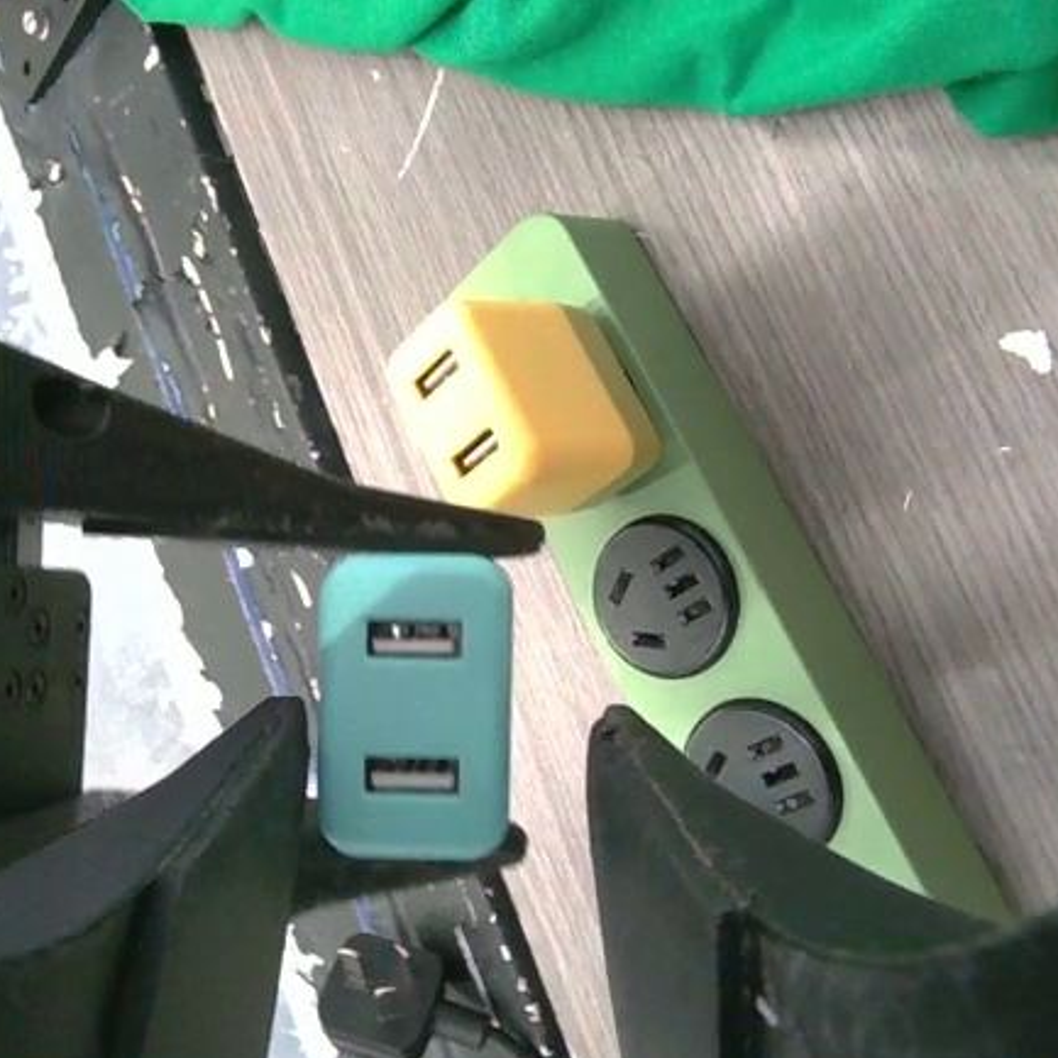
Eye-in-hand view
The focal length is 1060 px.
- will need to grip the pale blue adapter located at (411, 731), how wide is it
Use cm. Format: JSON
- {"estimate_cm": 2.5}
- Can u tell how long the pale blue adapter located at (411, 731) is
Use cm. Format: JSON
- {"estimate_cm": 4.0}
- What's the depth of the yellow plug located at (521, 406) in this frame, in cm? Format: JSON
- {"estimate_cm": 19.6}
